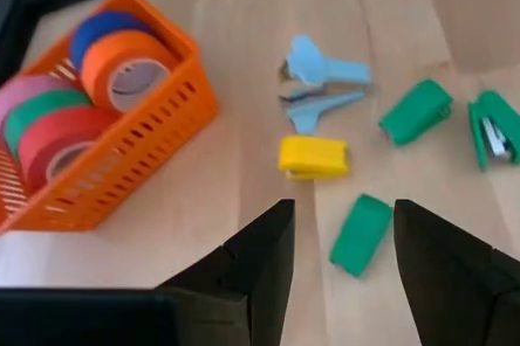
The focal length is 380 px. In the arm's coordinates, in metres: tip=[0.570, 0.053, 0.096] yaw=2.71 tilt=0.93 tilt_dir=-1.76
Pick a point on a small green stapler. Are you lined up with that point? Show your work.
Small green stapler: at (361, 234)
Spot straight below the gripper: (386, 282)
Error right in the picture ≈ -0.009 m
Error up in the picture ≈ 0.019 m
Picture right, in the arm's axes = (cos(yaw), sin(yaw)) = (cos(2.71), sin(2.71)) = (-0.908, 0.418)
Picture up, in the arm's axes = (-sin(yaw), cos(yaw)) = (-0.418, -0.908)
Move = error right × picture right + error up × picture up = -0.009 × (-0.908, 0.418) + 0.019 × (-0.418, -0.908) = (0.000, -0.021) m
Target = tip + move = (0.570, 0.053) + (0.000, -0.021) = (0.570, 0.032) m
Distance to move = √(0.000² + (-0.021)²) = 0.021 m
Lined up (within 0.02 m)? 0.021 ≥ 0.02, so no
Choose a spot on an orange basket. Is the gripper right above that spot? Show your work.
Orange basket: at (152, 140)
Spot straight below the gripper: (386, 282)
Error right in the picture ≈ -0.134 m
Error up in the picture ≈ 0.087 m
Picture right, in the arm's axes = (cos(yaw), sin(yaw)) = (cos(2.71), sin(2.71)) = (-0.908, 0.418)
Picture up, in the arm's axes = (-sin(yaw), cos(yaw)) = (-0.418, -0.908)
Move = error right × picture right + error up × picture up = -0.134 × (-0.908, 0.418) + 0.087 × (-0.418, -0.908) = (0.085, -0.135) m
Target = tip + move = (0.570, 0.053) + (0.085, -0.135) = (0.655, -0.082) m
Distance to move = √(0.085² + (-0.135)²) = 0.160 m
Lined up (within 0.02 m)? 0.160 ≥ 0.02, so no
